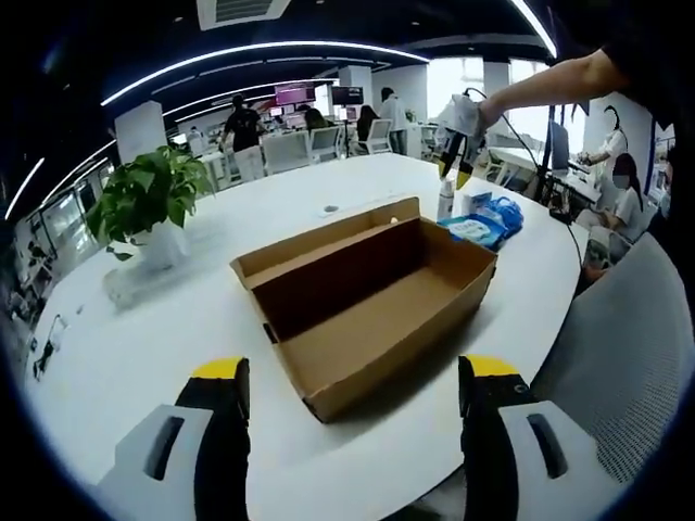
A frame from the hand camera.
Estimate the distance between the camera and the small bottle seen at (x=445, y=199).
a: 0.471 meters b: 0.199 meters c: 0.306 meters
a
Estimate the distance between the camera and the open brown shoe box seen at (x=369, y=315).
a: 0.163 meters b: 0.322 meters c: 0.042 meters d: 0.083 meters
b
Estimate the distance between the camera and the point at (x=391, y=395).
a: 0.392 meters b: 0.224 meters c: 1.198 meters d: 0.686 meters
b
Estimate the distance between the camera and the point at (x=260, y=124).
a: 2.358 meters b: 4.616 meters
a
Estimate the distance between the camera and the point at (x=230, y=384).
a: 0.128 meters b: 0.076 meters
b
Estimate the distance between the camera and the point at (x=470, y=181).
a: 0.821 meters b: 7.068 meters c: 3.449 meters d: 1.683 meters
a
